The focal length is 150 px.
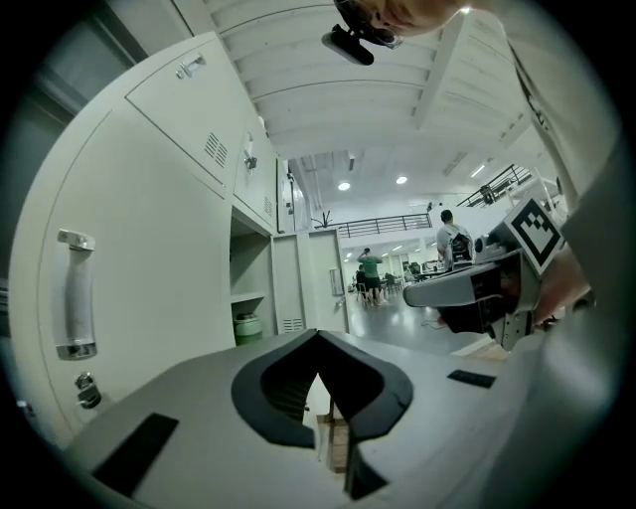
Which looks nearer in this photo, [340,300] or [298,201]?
[340,300]

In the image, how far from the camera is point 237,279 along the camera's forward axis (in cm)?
55.9

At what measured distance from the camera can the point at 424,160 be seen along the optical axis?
11.915 ft

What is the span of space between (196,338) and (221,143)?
399 mm

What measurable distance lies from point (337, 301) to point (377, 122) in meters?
1.951

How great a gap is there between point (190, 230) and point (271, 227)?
0.365 m

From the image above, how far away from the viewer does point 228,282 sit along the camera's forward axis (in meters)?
0.276

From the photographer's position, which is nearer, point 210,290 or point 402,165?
point 210,290

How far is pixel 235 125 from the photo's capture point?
0.313 meters

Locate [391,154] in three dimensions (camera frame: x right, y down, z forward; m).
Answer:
(2.102, -2.926, 3.607)

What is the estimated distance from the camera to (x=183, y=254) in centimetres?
17.8

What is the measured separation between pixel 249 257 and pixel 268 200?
23.9 centimetres

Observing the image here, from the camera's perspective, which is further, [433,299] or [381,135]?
[381,135]

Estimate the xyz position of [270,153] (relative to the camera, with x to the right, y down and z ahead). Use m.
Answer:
(-0.221, -0.477, 0.604)

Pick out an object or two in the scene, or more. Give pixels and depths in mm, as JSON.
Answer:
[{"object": "green container", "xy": [248, 326], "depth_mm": 371}]

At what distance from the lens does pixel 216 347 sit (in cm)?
20.4

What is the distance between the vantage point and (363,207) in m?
5.470

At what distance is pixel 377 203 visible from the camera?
5.434 m
